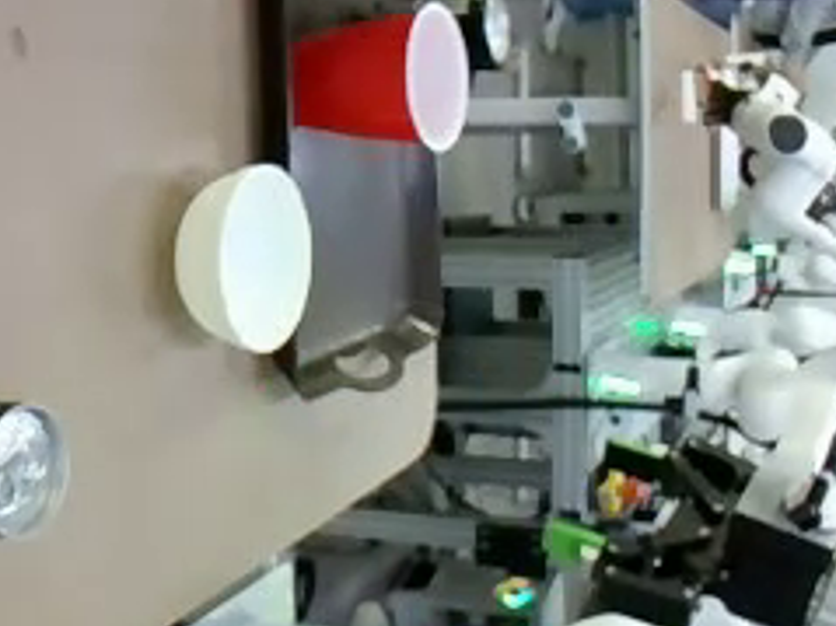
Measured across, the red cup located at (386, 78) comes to 9.2 cm.
